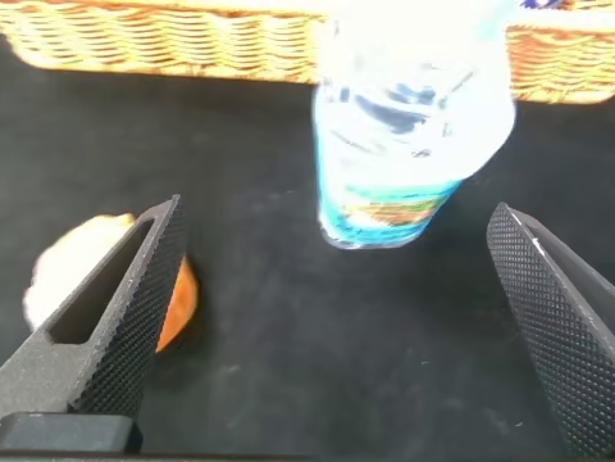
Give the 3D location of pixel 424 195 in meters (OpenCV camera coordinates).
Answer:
(0.042, -0.013, 0.149)

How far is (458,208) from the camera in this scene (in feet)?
0.797

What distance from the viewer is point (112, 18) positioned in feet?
0.747

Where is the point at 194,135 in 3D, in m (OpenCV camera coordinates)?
(-0.071, -0.060, 0.261)

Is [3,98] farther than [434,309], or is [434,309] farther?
[3,98]

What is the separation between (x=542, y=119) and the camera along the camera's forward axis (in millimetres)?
256

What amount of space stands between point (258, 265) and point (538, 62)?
19.2cm

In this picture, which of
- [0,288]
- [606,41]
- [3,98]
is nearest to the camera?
[606,41]

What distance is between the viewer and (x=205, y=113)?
0.868ft

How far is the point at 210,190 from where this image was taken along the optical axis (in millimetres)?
251

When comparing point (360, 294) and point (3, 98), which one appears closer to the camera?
point (360, 294)

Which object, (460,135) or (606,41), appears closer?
(460,135)

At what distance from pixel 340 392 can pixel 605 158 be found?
0.683 feet

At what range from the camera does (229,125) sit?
0.858 ft

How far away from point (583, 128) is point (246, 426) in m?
0.262

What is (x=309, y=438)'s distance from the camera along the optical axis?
0.699 feet

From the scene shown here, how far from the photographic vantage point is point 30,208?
25.2 centimetres

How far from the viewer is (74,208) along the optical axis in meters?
0.251

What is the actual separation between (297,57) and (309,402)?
7.60 inches

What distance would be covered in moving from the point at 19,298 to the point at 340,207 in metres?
0.196

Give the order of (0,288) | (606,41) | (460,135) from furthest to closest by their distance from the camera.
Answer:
(0,288), (606,41), (460,135)

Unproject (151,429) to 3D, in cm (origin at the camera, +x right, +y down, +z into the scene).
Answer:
(-8.2, 10.4, 21.7)

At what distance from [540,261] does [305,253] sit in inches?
5.91
